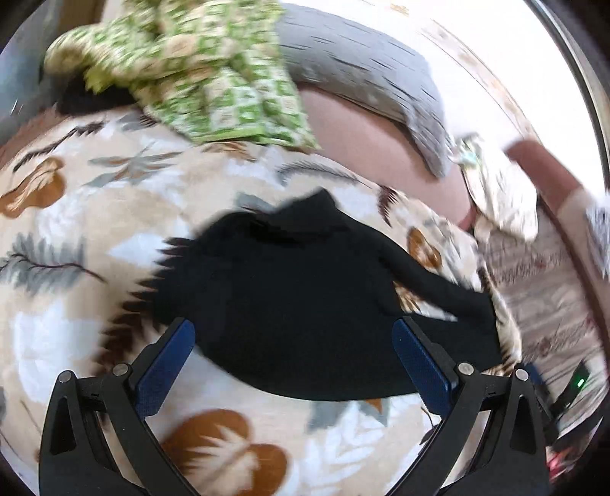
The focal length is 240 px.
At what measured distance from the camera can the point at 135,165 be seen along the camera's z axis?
0.853 ft

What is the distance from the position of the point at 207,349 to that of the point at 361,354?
15.1 cm

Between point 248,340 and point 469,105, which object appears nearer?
point 248,340

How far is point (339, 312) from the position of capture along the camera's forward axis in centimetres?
24.3

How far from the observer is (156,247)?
0.208 meters

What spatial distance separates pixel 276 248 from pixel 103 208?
0.189 metres

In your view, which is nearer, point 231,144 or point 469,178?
point 231,144

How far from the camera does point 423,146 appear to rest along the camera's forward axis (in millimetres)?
492

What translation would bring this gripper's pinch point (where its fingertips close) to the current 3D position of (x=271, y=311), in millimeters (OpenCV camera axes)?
(-20, 22, 80)

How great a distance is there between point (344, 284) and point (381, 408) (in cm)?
15.1

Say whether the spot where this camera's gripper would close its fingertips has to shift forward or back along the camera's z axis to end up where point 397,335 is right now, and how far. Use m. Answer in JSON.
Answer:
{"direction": "back", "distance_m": 0.027}

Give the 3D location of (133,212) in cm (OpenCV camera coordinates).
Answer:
(-15.9, -3.7, 19.2)

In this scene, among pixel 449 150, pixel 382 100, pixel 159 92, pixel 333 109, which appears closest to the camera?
pixel 159 92

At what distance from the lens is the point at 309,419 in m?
0.167

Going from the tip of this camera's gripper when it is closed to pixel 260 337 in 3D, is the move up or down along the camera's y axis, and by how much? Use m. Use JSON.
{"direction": "down", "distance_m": 0.041}

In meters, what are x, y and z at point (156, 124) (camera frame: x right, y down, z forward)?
(-0.255, -0.233, 0.339)

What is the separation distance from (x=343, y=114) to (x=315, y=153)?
0.123 meters

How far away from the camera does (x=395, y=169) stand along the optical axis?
0.558 meters

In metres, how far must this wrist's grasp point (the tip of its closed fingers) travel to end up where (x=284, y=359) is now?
0.085

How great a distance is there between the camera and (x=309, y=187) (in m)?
0.395

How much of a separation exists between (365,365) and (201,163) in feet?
1.067

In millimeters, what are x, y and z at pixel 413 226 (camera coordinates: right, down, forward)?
(266, -53, 469)

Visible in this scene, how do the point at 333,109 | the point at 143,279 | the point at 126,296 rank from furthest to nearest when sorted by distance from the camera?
the point at 333,109 > the point at 143,279 > the point at 126,296

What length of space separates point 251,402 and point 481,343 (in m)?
0.427

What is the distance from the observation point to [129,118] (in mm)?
322

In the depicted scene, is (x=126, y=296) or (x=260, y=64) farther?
(x=260, y=64)

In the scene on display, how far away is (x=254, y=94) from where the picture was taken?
355mm
